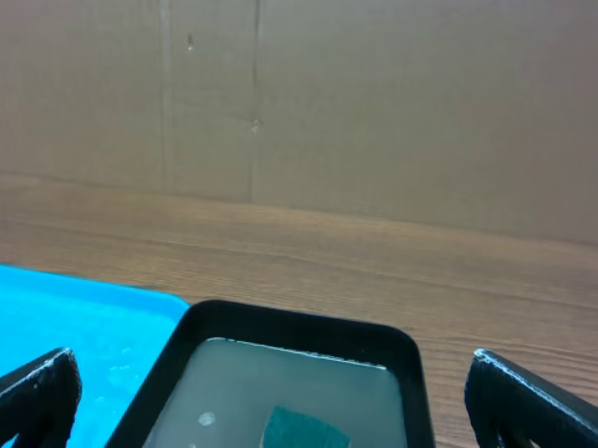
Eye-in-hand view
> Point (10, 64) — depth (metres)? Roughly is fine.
0.62 m.
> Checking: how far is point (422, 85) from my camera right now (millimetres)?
552 mm.
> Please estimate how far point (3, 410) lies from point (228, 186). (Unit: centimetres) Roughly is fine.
59 cm.
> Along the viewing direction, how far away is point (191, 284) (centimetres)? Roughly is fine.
43 cm.
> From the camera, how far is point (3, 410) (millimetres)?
66 mm.
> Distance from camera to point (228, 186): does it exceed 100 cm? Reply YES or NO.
NO.
